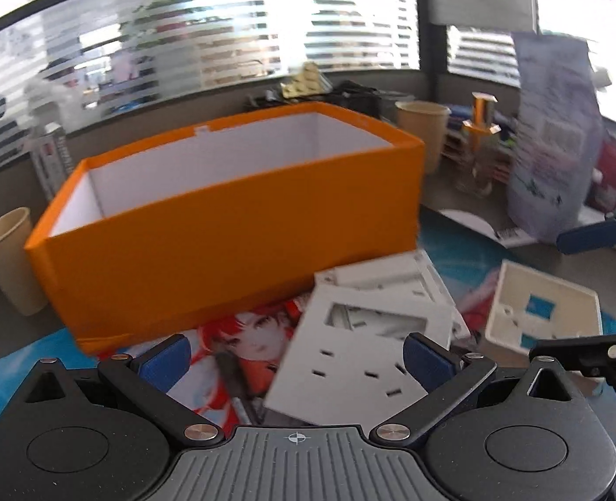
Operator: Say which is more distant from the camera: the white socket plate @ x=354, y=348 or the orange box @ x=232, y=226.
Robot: The orange box.
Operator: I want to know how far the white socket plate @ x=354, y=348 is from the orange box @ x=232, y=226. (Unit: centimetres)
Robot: 10.7 centimetres.
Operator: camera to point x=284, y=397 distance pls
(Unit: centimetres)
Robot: 16.3 centimetres.
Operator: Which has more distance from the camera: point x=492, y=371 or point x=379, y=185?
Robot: Point x=379, y=185.
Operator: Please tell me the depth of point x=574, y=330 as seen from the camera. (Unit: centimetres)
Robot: 18.6 centimetres.
